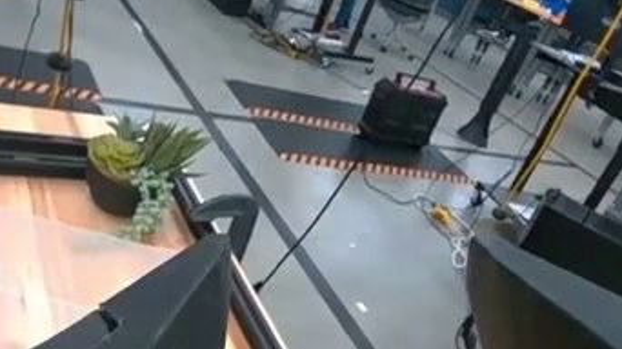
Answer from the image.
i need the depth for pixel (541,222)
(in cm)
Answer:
I'd estimate 227.6 cm.
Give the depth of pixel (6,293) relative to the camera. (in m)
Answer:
Around 0.541 m.
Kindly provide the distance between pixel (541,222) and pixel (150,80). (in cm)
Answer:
About 220.0 cm apart.
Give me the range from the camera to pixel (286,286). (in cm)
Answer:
Its depth is about 218.8 cm.
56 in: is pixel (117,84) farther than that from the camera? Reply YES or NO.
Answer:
YES
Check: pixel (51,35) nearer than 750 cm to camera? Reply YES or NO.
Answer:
YES
